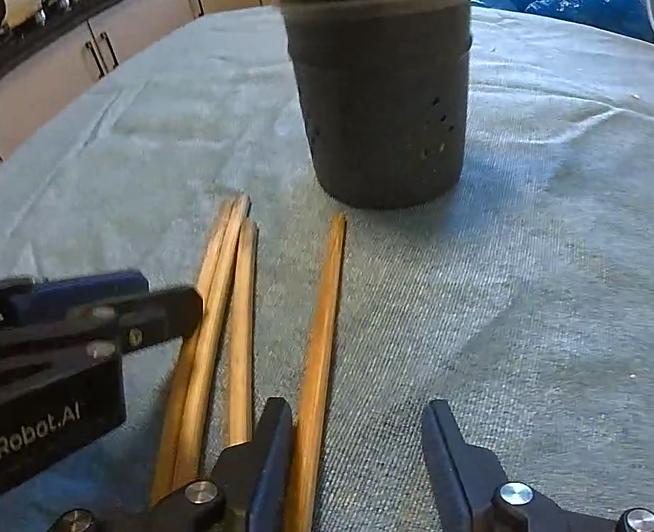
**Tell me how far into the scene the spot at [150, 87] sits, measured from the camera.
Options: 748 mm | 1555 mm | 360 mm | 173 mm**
360 mm

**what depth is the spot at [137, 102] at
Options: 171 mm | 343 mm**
343 mm

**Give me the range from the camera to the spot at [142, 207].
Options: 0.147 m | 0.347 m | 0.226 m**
0.226 m

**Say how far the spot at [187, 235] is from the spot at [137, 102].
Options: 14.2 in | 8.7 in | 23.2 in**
8.7 in

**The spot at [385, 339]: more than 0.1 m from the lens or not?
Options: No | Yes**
Yes

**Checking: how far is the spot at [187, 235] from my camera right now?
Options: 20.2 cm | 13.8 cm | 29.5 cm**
20.2 cm

